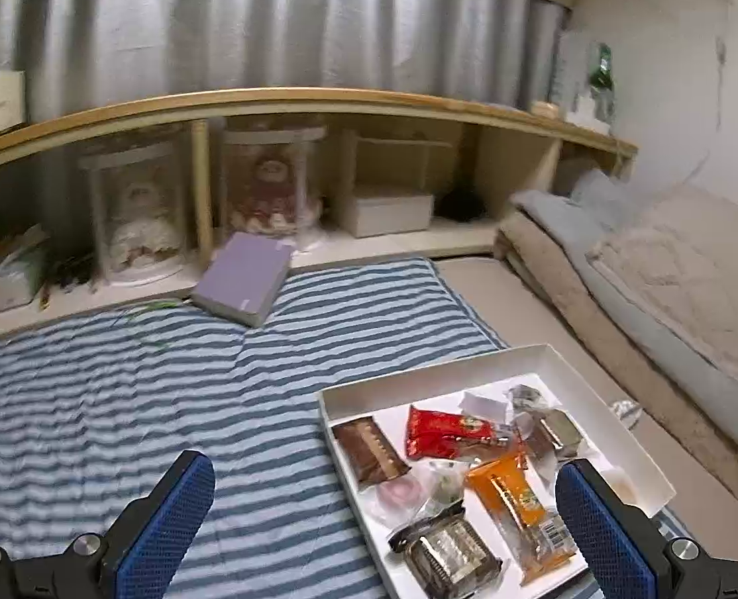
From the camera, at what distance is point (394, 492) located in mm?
374

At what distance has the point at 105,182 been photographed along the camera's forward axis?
1.665ft

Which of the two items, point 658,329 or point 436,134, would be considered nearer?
point 658,329

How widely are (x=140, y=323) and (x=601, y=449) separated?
65.6 cm

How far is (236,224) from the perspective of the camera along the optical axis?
683mm

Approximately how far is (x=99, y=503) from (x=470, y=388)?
0.446m

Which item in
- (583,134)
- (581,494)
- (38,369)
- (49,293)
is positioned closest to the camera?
(581,494)

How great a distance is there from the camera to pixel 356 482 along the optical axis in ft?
1.225

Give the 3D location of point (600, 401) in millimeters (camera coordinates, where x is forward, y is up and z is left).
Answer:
(454, -125, -294)

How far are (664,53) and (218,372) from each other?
119.7 centimetres

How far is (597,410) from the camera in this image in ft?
1.500

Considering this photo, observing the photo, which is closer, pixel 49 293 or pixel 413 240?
pixel 49 293

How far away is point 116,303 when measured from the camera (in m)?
0.572

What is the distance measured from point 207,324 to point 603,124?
932mm

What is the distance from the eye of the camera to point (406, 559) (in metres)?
0.306

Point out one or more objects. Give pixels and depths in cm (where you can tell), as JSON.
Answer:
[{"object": "shelf", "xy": [277, 102]}, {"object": "purple box", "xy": [244, 280], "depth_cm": 57.4}]

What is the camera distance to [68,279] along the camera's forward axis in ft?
2.019

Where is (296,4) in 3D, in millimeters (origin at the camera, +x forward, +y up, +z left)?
(679, 608, 151)
